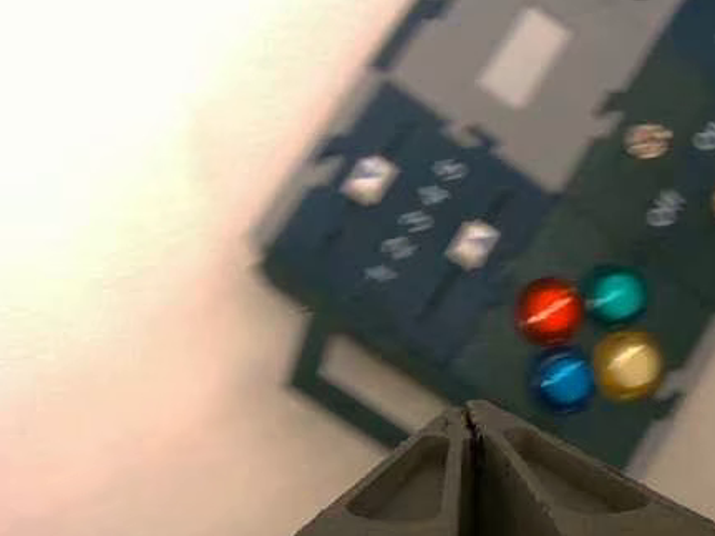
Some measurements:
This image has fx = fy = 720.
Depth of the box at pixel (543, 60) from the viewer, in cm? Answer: 34.8
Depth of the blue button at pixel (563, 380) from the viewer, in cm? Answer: 31.9
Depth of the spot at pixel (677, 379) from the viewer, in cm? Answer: 33.3
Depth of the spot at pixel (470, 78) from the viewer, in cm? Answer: 34.5
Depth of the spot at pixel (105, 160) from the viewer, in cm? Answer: 41.6
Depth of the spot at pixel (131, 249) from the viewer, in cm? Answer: 41.1
